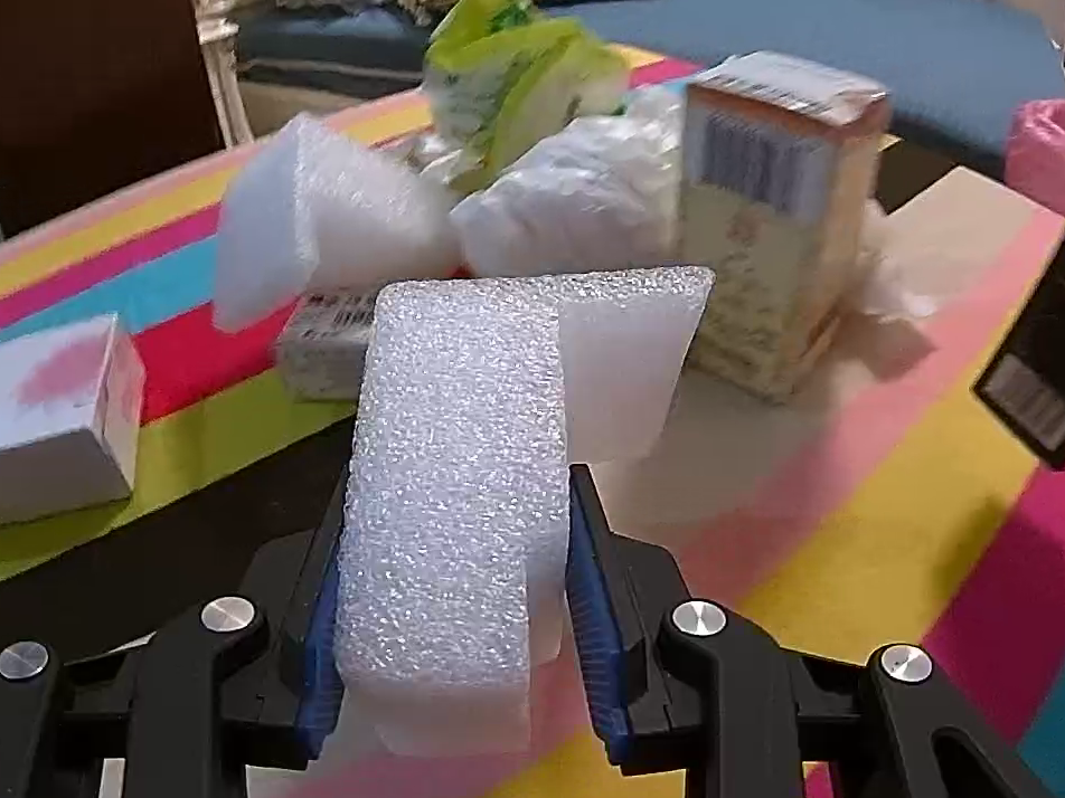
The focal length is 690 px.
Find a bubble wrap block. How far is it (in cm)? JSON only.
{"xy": [320, 212], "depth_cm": 20.8}
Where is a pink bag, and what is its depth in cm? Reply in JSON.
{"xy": [1047, 136], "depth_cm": 31.7}
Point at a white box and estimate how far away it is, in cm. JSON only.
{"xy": [28, 425], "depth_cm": 19.3}
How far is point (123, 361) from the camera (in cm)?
23.5
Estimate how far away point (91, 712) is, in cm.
6.1
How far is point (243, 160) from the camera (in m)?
0.445
